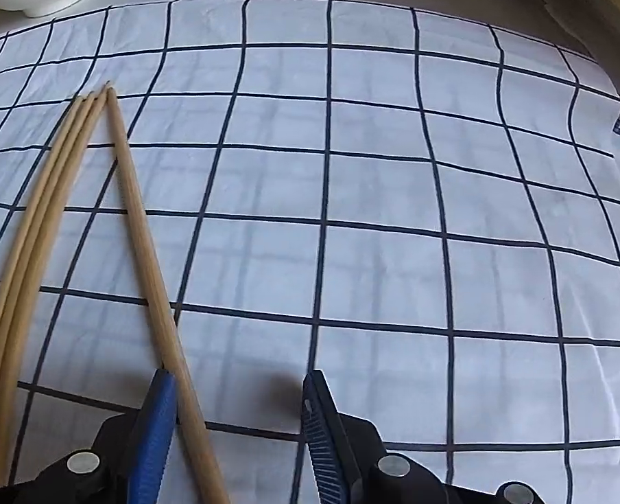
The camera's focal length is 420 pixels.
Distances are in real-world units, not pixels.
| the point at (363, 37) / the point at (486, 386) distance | 17.9 cm |
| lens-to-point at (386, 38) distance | 20.5 cm |
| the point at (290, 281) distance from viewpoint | 14.7 cm |
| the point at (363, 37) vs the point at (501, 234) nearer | The point at (501, 234) |
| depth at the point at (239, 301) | 14.2 cm |
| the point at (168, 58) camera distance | 21.6 cm |
